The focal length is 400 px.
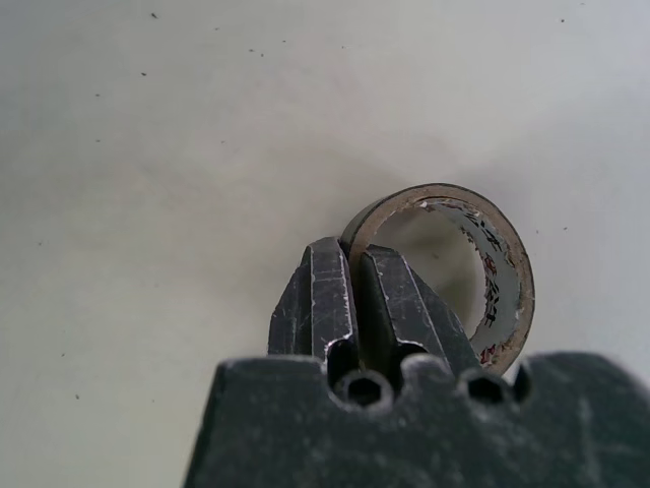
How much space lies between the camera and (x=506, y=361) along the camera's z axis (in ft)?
0.369

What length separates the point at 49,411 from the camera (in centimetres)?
11.1

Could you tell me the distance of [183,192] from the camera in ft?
0.370

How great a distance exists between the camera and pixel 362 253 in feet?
0.366

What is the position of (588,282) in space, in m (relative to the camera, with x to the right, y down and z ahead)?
(0.082, 0.011, 0.125)

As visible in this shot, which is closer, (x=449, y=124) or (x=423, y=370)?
(x=423, y=370)

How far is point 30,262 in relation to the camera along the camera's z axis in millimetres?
109

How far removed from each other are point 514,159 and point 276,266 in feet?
0.259

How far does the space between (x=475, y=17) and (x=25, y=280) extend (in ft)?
0.489

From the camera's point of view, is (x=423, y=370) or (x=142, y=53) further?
(x=142, y=53)

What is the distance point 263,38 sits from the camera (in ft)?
0.375

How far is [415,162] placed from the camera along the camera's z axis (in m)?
0.120

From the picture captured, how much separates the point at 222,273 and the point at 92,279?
3.5 centimetres

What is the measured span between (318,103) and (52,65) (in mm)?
75

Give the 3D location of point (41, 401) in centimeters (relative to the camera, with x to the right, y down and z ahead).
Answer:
(-7.7, 4.3, 11.1)

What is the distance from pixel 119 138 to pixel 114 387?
0.069 m

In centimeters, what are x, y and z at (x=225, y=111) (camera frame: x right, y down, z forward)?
(-2.7, -3.8, 11.4)

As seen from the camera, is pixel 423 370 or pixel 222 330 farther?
pixel 222 330

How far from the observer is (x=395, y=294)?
0.077m

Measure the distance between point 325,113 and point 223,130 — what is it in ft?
0.096

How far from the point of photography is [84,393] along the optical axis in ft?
0.368
